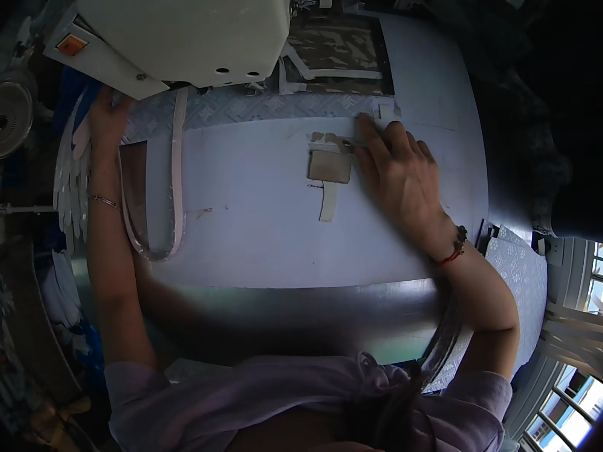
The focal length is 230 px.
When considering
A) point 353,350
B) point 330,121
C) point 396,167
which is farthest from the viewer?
point 353,350

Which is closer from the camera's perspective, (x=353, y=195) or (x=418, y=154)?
(x=418, y=154)

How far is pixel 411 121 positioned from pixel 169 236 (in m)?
0.36

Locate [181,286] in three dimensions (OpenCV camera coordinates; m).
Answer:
(-0.173, 0.087, 0.294)

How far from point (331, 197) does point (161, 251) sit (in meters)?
0.24

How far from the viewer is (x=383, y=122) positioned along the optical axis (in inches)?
10.46

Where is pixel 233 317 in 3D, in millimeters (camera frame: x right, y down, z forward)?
(-93, 126, 292)

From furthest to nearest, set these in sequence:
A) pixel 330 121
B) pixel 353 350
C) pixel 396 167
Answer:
pixel 353 350
pixel 330 121
pixel 396 167

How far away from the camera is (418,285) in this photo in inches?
11.46

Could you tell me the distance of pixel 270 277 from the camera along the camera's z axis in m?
0.29

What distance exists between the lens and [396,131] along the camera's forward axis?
0.23m

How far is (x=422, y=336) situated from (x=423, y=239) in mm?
179

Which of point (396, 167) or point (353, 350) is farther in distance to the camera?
point (353, 350)

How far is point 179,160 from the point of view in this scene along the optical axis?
27.1 centimetres

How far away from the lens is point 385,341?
0.30m

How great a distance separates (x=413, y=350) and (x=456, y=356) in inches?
3.31

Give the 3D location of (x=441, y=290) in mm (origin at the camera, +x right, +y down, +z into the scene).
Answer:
(209, 96, 290)

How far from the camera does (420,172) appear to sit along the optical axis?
224 mm

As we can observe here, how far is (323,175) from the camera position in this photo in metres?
0.27

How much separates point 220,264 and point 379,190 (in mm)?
218

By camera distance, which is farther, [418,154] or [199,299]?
[199,299]

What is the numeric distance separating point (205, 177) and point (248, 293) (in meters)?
0.16

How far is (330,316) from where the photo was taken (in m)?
0.29
